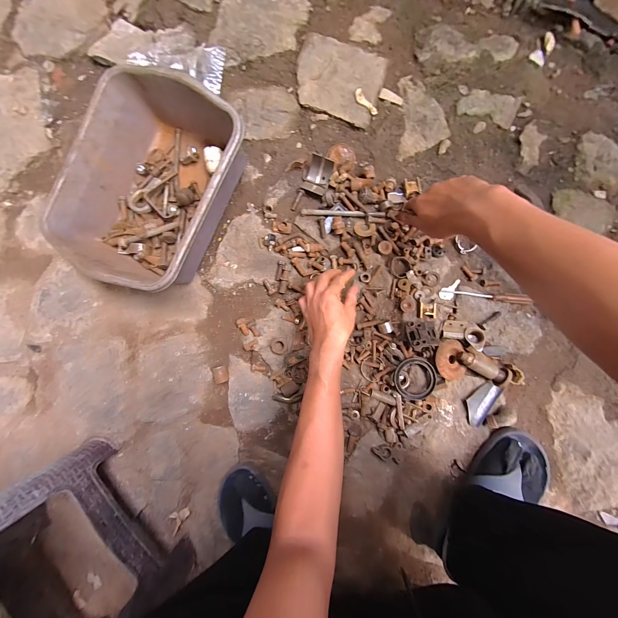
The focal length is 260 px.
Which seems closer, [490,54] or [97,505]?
[97,505]

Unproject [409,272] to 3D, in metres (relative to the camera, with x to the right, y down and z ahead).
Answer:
(0.186, -0.068, 0.487)

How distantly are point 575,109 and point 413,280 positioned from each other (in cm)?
42.5

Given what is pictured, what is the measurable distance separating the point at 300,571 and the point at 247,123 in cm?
68.1

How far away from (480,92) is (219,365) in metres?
0.704

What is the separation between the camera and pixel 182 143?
53.2 centimetres

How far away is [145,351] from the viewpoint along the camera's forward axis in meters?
0.533

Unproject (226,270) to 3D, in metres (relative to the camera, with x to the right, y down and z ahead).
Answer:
(-0.162, -0.076, 0.516)

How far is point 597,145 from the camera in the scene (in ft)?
1.523

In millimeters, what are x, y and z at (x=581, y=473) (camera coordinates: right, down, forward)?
(463, 280, 448)

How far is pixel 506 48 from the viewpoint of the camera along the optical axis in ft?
1.612

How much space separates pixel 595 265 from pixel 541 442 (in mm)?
446

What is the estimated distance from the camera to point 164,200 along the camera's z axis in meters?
0.519

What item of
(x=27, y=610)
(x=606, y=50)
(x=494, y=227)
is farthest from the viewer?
(x=606, y=50)

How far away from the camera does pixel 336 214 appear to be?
1.637 feet

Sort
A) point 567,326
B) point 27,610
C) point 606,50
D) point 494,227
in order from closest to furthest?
point 567,326 → point 494,227 → point 27,610 → point 606,50

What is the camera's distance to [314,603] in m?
0.229

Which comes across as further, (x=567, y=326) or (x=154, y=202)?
(x=154, y=202)

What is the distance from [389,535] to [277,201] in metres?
0.663

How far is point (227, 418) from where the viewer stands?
0.515 meters

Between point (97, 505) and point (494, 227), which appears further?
point (97, 505)

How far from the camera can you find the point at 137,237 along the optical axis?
0.506 meters

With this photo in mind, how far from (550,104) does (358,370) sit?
23.69 inches
